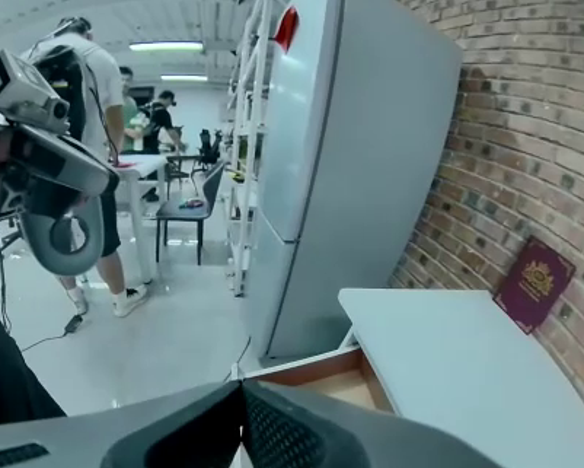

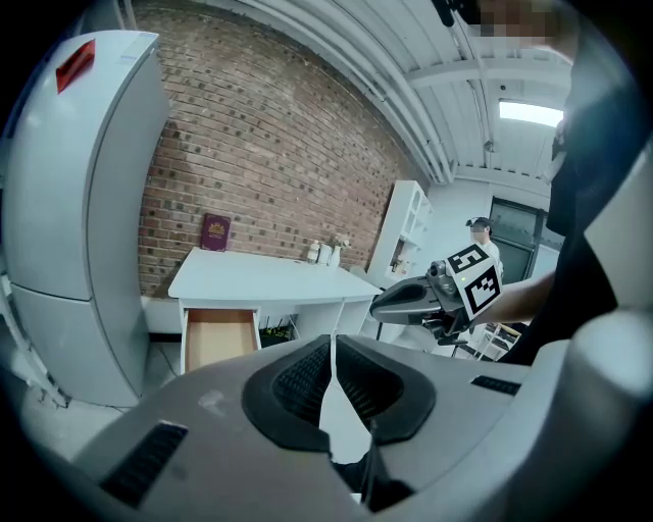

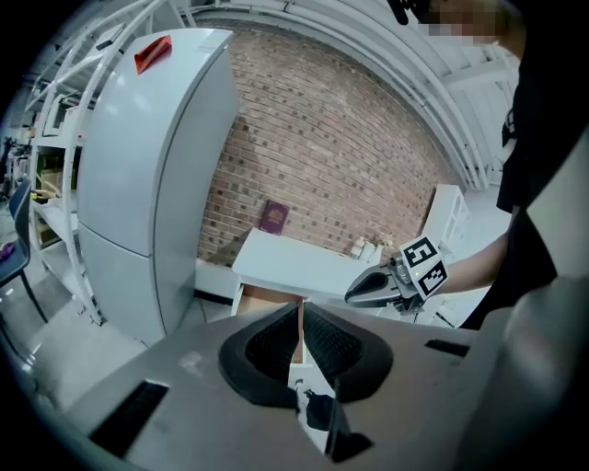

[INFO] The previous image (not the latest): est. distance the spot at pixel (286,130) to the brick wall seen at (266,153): 0.242 m
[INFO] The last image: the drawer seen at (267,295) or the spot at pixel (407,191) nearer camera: the drawer seen at (267,295)
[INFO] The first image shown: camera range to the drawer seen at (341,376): 0.485 m
